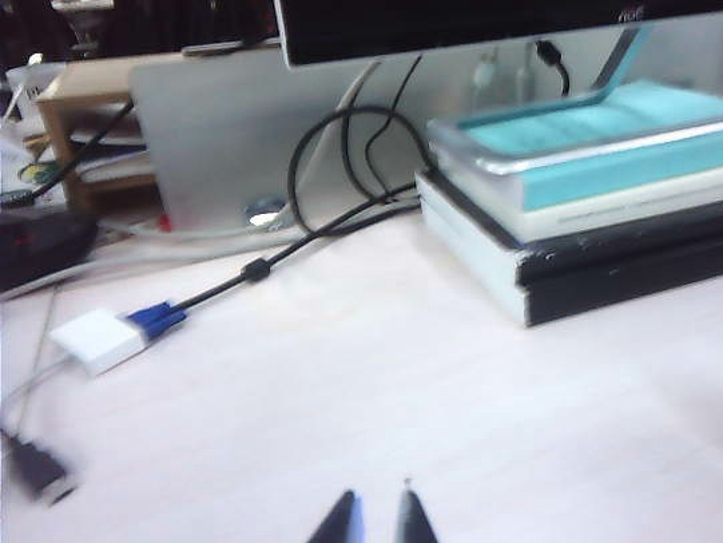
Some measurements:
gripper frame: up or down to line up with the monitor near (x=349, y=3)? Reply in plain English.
Shift up.
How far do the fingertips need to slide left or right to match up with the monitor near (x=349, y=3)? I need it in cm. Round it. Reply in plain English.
Maybe 5 cm left.
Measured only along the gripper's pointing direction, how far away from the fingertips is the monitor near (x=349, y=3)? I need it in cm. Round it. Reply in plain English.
Roughly 36 cm.
